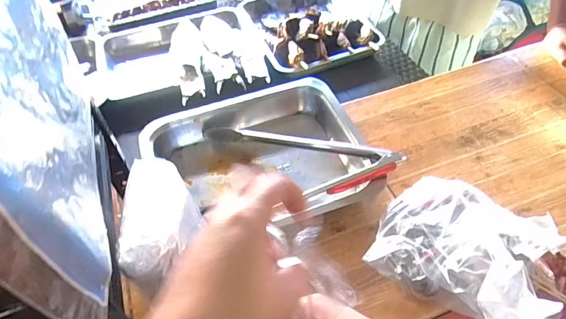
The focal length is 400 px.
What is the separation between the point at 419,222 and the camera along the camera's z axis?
0.508 m

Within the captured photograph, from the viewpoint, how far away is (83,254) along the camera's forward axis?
0.246m

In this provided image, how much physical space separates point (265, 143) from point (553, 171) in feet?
1.540

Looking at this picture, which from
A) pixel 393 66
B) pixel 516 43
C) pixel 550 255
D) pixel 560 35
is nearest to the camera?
pixel 550 255

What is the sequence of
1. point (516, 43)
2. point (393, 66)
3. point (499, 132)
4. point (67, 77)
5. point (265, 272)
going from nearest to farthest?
point (265, 272) < point (67, 77) < point (499, 132) < point (393, 66) < point (516, 43)

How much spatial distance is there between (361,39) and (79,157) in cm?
84.8

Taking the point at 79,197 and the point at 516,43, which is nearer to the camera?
the point at 79,197

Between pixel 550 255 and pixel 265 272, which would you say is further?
pixel 550 255

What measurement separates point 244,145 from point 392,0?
708 mm

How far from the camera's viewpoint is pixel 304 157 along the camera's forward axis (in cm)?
67.6

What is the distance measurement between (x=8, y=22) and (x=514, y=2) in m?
1.890

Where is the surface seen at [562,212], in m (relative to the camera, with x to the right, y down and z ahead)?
(0.408, 0.077, 0.580)

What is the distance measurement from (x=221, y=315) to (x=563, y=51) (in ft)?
3.046

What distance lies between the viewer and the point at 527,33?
1586mm

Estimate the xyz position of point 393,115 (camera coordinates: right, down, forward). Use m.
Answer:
(0.205, -0.083, 0.741)

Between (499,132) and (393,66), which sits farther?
(393,66)

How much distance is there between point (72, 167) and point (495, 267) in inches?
15.85

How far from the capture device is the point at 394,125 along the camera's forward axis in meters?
0.720

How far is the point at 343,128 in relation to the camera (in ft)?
2.167

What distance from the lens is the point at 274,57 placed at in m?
1.012

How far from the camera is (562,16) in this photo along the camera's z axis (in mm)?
848

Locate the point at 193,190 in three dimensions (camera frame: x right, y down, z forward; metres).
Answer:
(-0.145, 0.051, 0.649)

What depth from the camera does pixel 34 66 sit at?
11.51 inches
